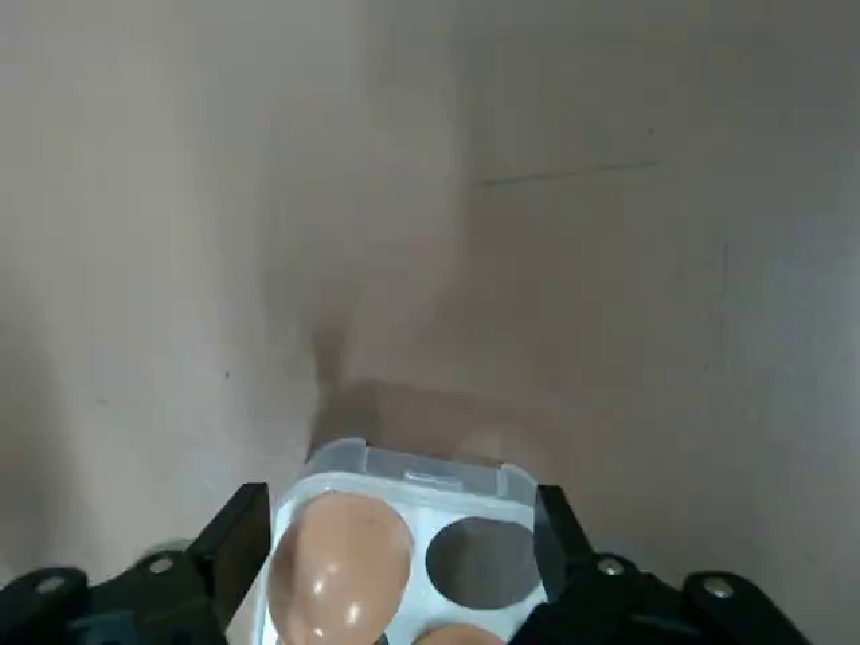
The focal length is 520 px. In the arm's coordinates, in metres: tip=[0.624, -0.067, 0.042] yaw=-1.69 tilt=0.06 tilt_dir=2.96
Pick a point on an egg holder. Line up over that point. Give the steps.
Egg holder: at (415, 469)
Going straight down, the gripper lands at: (408, 473)
Error right in the picture ~ 0.002 m
Error up in the picture ~ -0.005 m
Picture right, in the arm's axes = (cos(yaw), sin(yaw)) = (cos(-1.69), sin(-1.69)) = (-0.119, -0.993)
Picture up, in the arm's axes = (-sin(yaw), cos(yaw)) = (0.993, -0.119)
Move = error right * picture right + error up * picture up = 0.002 * (-0.119, -0.993) + (-0.005) * (0.993, -0.119) = (-0.005, -0.001) m
Target = tip + move = (0.624, -0.067) + (-0.005, -0.001) = (0.619, -0.068) m
Distance to move = sqrt((-0.005)**2 + (-0.001)**2) = 0.005 m
Already lined up (within 0.02 m)? 0.005 < 0.02, so yes
